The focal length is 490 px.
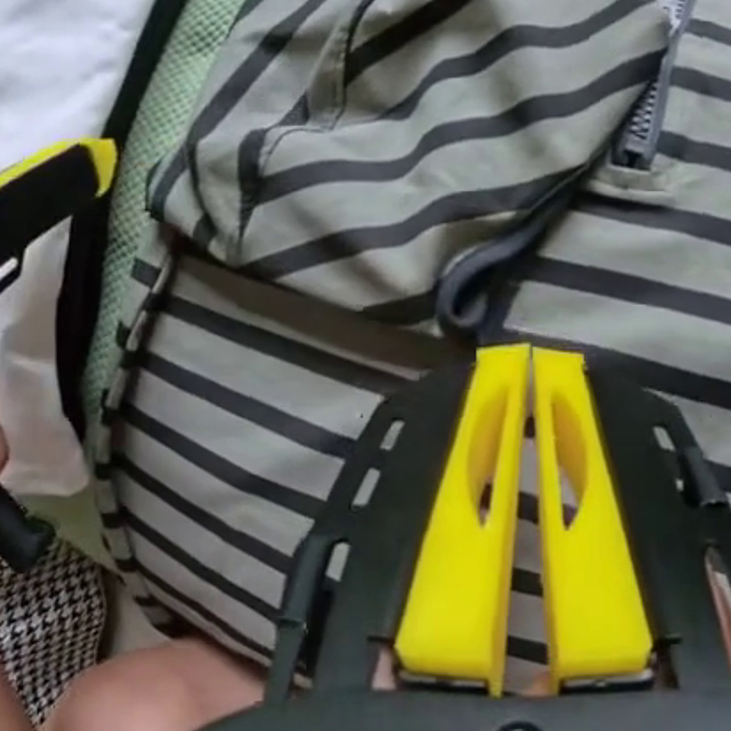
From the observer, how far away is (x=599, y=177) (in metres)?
0.18

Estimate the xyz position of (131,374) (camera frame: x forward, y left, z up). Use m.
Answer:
(0.284, 0.138, -0.004)

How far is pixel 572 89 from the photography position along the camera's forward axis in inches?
6.93

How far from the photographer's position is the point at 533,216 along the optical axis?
0.613 ft

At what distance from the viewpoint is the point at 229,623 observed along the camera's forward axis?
266mm

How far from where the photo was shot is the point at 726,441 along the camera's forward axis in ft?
0.51

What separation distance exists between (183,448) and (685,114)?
0.965 feet

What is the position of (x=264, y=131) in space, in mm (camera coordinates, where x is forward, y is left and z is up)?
(233, 55, 112)

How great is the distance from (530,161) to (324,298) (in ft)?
0.35

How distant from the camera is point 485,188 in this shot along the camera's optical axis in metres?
0.19

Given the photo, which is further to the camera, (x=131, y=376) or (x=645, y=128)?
(x=131, y=376)

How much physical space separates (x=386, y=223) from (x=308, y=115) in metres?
0.08

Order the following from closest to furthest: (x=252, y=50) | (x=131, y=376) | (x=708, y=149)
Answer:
(x=708, y=149) → (x=252, y=50) → (x=131, y=376)

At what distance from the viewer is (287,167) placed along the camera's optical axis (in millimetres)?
222

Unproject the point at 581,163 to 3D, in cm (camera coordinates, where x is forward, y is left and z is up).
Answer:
(17.7, -8.3, 8.4)

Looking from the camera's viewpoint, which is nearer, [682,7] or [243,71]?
[682,7]

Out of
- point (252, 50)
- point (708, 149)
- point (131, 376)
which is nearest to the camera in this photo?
point (708, 149)

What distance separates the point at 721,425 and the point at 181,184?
0.914ft

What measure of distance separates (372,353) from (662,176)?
5.81 inches

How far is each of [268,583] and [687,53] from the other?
326mm

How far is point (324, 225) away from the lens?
8.52 inches

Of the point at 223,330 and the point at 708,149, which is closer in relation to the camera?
the point at 708,149

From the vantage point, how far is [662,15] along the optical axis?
15.8 centimetres
